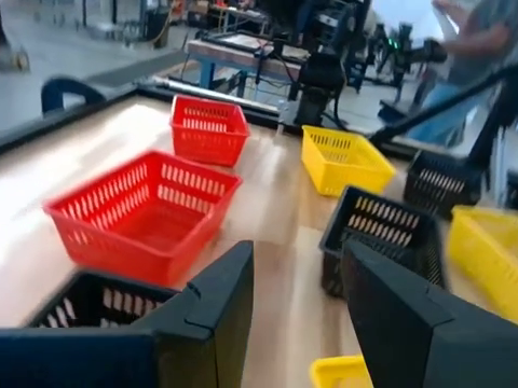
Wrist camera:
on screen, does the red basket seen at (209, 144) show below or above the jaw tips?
Above

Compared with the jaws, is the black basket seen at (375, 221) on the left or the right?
Right

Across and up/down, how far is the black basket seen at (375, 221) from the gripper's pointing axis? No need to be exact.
Right by 12 centimetres and down by 12 centimetres

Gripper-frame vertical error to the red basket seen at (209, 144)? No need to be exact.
Down by 5 centimetres

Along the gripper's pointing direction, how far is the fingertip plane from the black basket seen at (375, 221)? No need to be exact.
Approx. 30 centimetres

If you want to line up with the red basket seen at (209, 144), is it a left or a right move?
Left

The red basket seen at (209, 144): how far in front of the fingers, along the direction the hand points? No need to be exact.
Approx. 42 centimetres

